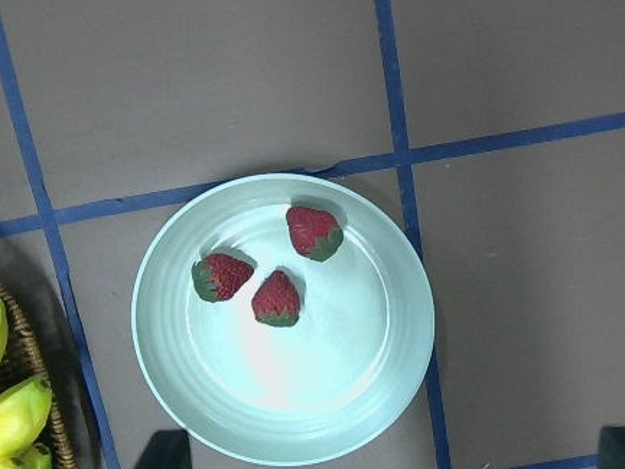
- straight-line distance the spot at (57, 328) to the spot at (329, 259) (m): 0.195
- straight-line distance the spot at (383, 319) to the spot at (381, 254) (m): 0.046
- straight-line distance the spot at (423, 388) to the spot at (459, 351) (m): 0.037
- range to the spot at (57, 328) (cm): 47.0
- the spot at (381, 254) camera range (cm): 43.6
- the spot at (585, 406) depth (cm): 46.1
